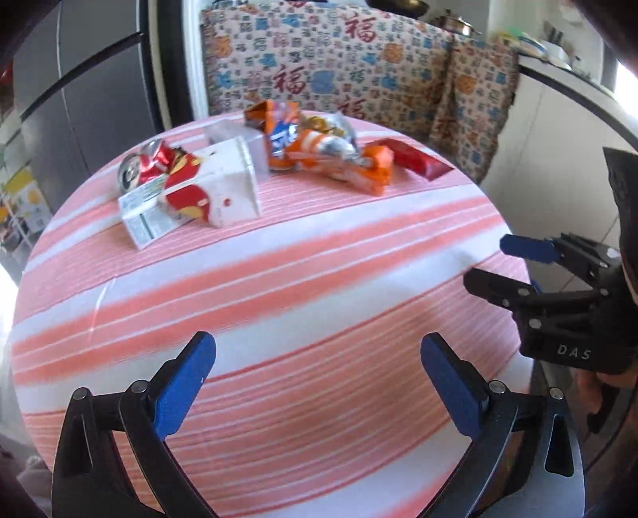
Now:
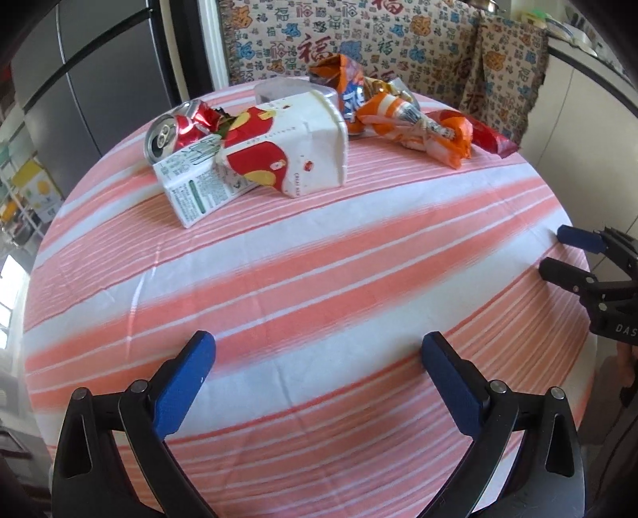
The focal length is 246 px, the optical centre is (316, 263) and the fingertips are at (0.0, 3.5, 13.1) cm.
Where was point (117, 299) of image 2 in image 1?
[87, 301]
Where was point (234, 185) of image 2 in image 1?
[176, 217]
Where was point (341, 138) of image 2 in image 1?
[250, 179]
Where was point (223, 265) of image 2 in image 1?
[163, 278]
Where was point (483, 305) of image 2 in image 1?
[364, 320]
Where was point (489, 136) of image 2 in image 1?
[419, 161]
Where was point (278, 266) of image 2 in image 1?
[198, 281]
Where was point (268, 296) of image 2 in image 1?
[188, 302]
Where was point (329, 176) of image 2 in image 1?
[246, 210]
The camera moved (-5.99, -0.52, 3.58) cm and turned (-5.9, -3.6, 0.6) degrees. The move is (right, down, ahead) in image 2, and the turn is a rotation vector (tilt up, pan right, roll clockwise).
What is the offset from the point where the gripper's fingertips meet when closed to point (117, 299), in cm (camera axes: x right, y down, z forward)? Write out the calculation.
Match in image 1: (87, 301)
Lens distortion: too large to triangulate
Depth ≈ 13.2 cm
Right of the camera ≈ -14.2 cm
Down from the camera ≈ 2.6 cm
From the fingertips = (right, down, depth) − fingertips = (-14.2, 2.6, 13.2) − (0.0, 3.5, 13.1) = (-14.2, -0.9, 0.1) cm
Is that point where the fingertips would close? no
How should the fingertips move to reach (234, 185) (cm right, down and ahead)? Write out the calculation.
Match in image 1: (176, 217)
Lens distortion: too large to triangulate
Depth ≈ 17.6 cm
Right of the camera ≈ -6.3 cm
Down from the camera ≈ -6.0 cm
From the fingertips = (right, down, depth) − fingertips = (-6.3, -6.0, 17.6) − (0.0, 3.5, 13.1) = (-6.3, -9.5, 4.5) cm
Is that point where the fingertips would close? no
